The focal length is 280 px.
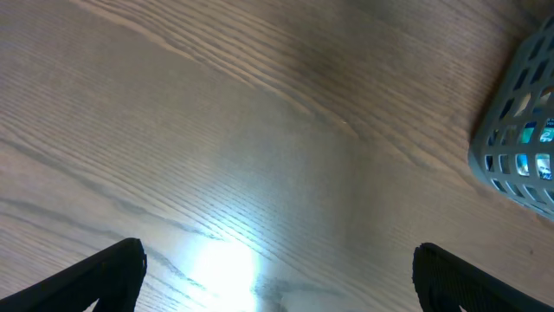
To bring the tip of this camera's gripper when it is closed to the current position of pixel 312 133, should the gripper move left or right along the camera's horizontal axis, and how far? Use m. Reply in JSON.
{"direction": "right", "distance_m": 0.043}

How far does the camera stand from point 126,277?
86mm

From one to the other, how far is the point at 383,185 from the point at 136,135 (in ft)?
1.019

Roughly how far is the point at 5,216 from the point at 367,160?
0.451 meters

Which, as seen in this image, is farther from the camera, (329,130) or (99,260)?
(329,130)

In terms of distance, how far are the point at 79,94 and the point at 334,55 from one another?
1.046 ft

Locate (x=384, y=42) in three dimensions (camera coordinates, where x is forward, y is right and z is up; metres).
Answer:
(0.345, 0.131, 0.141)

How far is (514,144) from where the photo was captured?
260mm

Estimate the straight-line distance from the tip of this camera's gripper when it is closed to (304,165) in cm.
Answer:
25.3

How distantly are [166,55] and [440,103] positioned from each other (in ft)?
1.125

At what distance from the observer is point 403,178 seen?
0.345m

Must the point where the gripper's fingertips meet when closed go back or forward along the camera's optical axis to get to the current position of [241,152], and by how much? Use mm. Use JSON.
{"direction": "forward", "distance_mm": 249}

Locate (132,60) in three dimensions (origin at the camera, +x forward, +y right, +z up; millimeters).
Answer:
(344, -180, 119)

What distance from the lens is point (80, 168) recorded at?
0.344m

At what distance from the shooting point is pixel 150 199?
344 millimetres

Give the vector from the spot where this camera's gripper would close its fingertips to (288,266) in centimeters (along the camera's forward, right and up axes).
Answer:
(25.0, 1.3, -10.1)

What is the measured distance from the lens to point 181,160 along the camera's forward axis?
0.344m

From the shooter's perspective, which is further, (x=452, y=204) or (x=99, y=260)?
(x=452, y=204)

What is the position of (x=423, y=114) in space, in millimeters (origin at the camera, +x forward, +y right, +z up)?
(345, 179, 51)

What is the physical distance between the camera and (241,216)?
345mm

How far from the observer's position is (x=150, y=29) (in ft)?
1.130

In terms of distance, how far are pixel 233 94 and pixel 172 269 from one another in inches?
8.97

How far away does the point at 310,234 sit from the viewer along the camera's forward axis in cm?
34.5

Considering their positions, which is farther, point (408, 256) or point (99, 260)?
point (408, 256)

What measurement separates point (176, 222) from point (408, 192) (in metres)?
0.288
